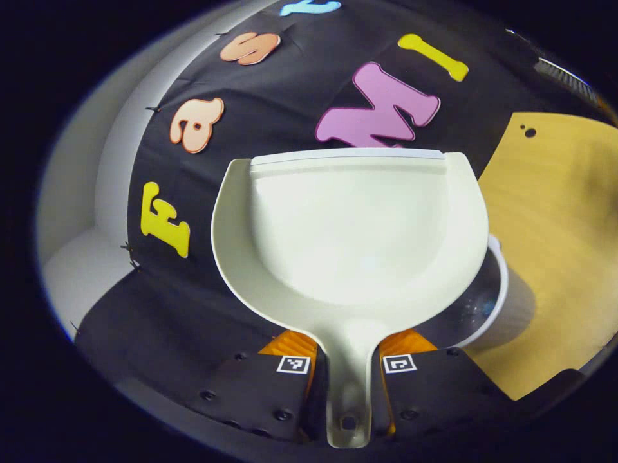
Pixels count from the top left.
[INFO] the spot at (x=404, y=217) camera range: 127 mm
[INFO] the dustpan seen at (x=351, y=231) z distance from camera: 134 mm
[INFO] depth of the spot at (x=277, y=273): 142 mm
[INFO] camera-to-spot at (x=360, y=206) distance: 134 mm
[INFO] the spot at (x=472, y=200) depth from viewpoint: 102 mm
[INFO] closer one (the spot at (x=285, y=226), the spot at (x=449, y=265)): the spot at (x=449, y=265)
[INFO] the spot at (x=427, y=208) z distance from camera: 124 mm
